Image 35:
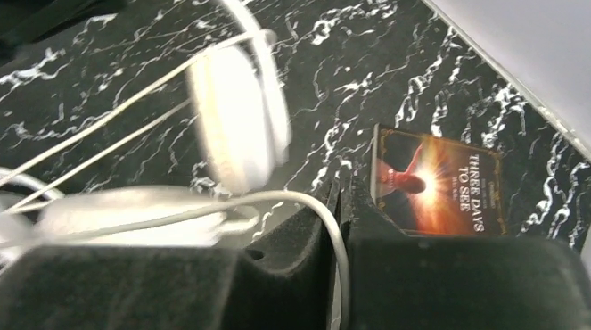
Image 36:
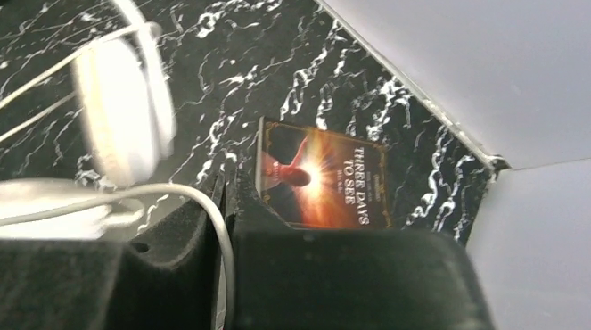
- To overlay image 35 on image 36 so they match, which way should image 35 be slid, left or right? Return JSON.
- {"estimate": "left"}
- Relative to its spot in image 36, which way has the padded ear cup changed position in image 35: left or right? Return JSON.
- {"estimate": "right"}
